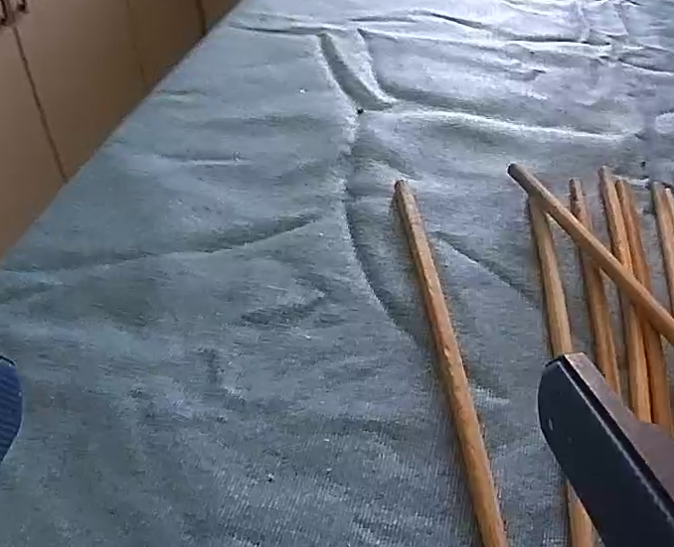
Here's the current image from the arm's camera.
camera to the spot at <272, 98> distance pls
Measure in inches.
14.2 inches

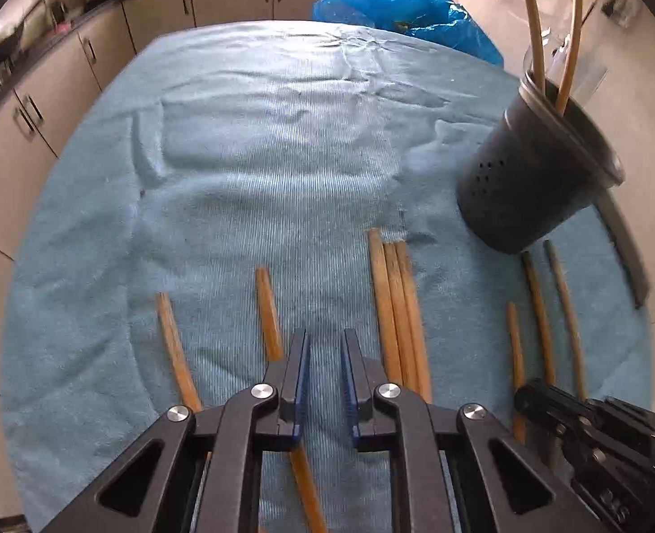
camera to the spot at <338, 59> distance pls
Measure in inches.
9.2 inches

